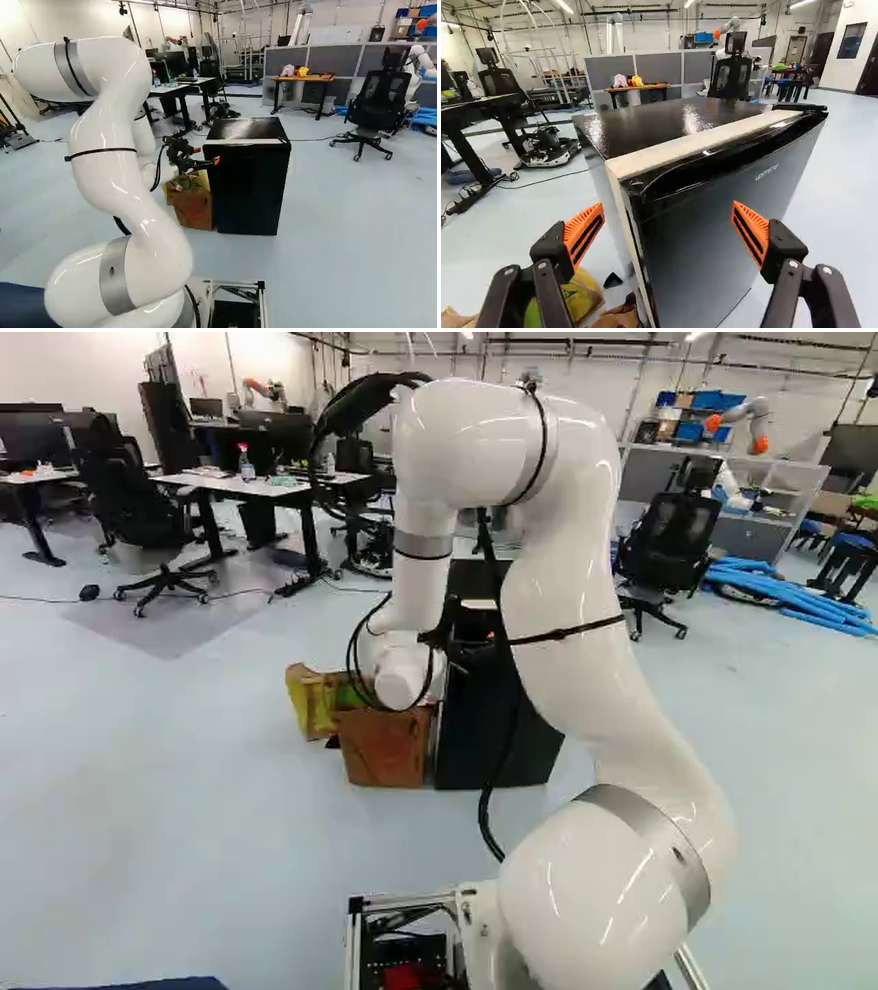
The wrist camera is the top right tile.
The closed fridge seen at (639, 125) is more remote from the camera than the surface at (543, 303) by 0.8 ft.
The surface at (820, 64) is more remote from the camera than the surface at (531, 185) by 15.7 ft.
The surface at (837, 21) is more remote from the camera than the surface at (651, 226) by 18.1 ft.
